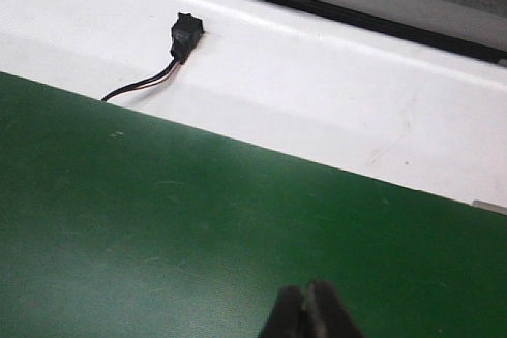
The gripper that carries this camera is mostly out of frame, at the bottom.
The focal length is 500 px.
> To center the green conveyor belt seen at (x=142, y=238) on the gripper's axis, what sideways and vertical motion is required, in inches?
The sideways and vertical offset from the gripper's axis to the green conveyor belt seen at (x=142, y=238) is 3.5 in left and 2.1 in down.
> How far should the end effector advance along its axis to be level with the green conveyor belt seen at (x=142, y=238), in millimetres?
The green conveyor belt seen at (x=142, y=238) is 151 mm ahead.
